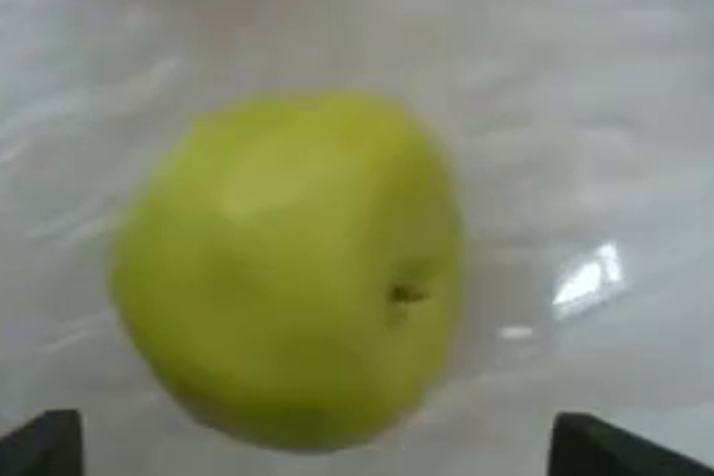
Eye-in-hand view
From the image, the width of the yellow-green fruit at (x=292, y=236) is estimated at 7.2 cm.
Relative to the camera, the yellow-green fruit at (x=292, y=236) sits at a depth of 15.5 cm.
